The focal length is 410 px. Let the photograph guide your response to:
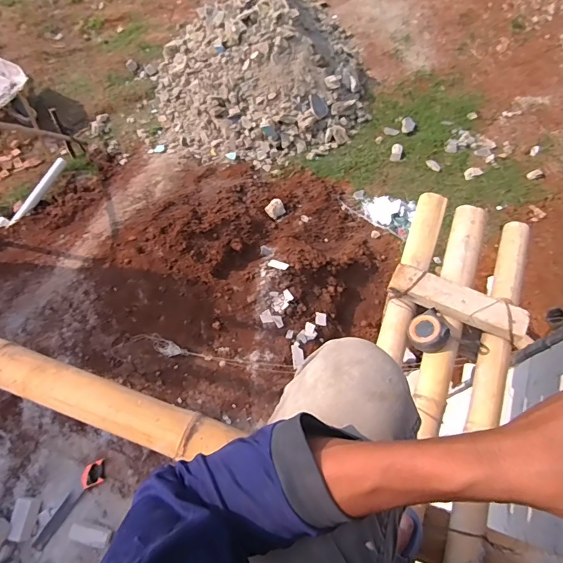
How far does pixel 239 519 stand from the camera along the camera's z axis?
12.40 inches

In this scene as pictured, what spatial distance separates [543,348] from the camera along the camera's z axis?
3.414 ft

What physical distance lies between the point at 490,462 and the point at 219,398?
8.160 feet

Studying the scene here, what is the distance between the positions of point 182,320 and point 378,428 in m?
2.517

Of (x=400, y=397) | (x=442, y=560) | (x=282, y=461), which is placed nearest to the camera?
(x=282, y=461)

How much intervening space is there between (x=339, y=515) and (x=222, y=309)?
8.201 feet

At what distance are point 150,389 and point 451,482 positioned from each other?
8.347ft

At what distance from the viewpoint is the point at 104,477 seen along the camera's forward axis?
7.767 ft

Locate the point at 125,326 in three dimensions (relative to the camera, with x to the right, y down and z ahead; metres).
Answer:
(-1.046, 0.304, 2.752)

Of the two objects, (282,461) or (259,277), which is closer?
(282,461)

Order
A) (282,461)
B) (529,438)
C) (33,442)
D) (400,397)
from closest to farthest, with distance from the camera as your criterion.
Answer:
(529,438) → (282,461) → (400,397) → (33,442)

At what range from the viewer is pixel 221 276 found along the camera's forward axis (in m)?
2.935

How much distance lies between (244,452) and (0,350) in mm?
770

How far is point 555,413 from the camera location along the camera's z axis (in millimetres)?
246

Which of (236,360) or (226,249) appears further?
(226,249)

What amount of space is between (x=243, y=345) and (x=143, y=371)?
650mm

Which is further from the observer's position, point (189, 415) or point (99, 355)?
point (99, 355)

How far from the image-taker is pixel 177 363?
2.637m

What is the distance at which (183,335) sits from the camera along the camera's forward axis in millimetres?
2713

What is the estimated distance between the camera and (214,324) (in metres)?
2.732

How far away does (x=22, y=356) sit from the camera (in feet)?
2.841

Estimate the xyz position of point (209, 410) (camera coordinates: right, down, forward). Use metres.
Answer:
(-0.448, 0.801, 2.553)

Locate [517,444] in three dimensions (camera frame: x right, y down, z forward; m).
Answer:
(0.141, 0.098, 0.246)
